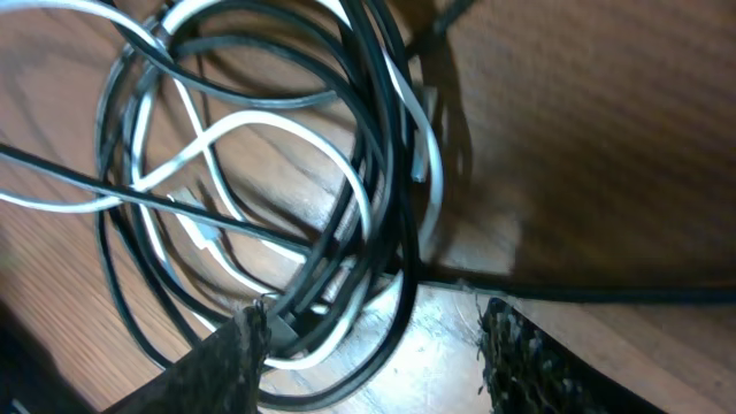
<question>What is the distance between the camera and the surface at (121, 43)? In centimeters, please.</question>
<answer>15.2</answer>
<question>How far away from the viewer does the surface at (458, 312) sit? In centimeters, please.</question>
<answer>12.0</answer>
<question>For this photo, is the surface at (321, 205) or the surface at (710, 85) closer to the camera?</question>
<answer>surface at (710, 85)</answer>
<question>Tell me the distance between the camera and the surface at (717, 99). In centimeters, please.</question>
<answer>8.5</answer>
